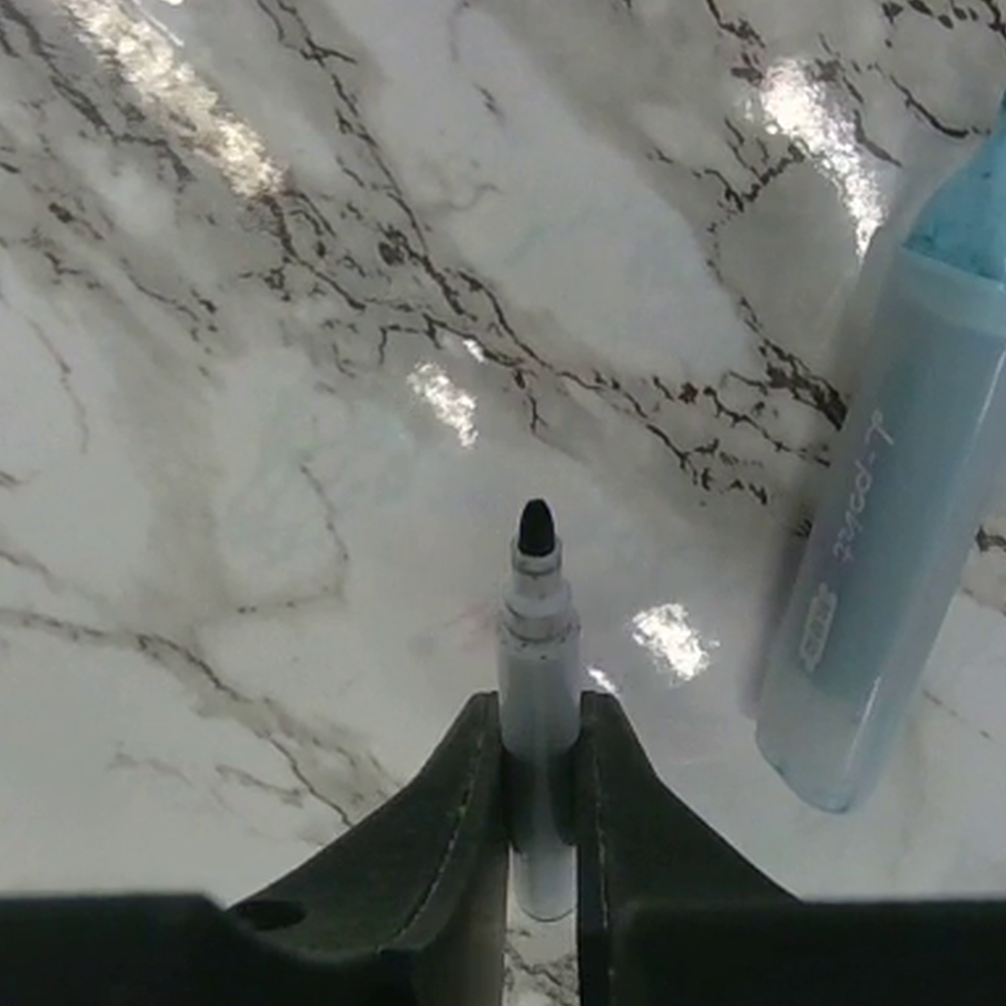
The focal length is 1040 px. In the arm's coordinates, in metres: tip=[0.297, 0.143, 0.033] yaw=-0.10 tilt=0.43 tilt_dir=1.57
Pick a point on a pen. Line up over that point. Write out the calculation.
Pen: at (539, 660)
Where the gripper would land: (548, 717)
Gap right in the picture: about 0.002 m
Gap up in the picture: about 0.023 m
Picture right, in the arm's axes = (cos(yaw), sin(yaw)) = (cos(-0.10), sin(-0.10)) = (0.995, -0.100)
Picture up, in the arm's axes = (-sin(yaw), cos(yaw)) = (0.100, 0.995)
Move = gap right * picture right + gap up * picture up = 0.002 * (0.995, -0.100) + 0.023 * (0.100, 0.995) = (0.004, 0.023) m
Target = tip + move = (0.297, 0.143) + (0.004, 0.023) = (0.301, 0.166) m
Length of the move = sqrt(0.004^2 + 0.023^2) = 0.023 m
Lined up to begin with (within 0.02 m)? 0.023 >= 0.02, so no
